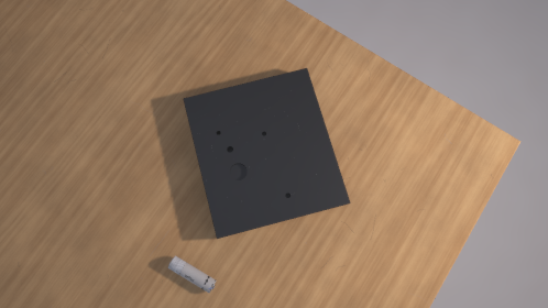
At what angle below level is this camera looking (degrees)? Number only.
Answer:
78
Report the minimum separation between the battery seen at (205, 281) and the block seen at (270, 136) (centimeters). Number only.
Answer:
4
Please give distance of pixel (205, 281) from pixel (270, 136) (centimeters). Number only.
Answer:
16
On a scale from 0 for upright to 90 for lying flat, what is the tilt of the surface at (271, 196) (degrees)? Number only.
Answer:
90
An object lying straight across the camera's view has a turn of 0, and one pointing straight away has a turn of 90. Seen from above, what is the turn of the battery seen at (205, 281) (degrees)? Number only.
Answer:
29
